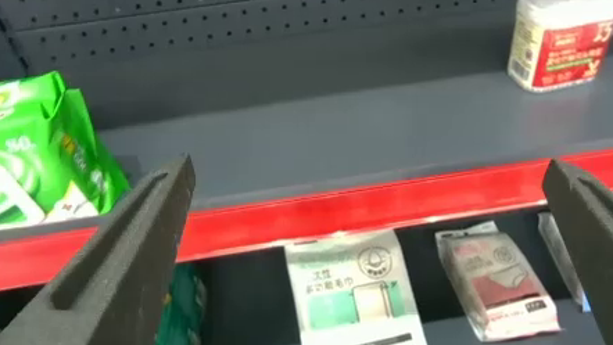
What's the z-distance of the surface at 418,166 from the camera, in millimeters? 359 millimetres.
The surface at 9,193 vs the surface at 262,326: is the first one nearer the camera? Return a boolean. True
The surface at 218,99 from the surface at 9,193, distance, in millimeters? 217 millimetres.
How far off is the surface at 555,245 from whoever took this picture, in millimeters? 744 millimetres.
How far from the surface at 347,197 is the surface at 262,326, in millimeters? 476 millimetres.
Seen from the camera, which is farther off, the surface at 218,99 or the surface at 347,197? The surface at 218,99.
camera to the surface at 203,316 distance pls
Report lengths in millimeters. 789 millimetres.
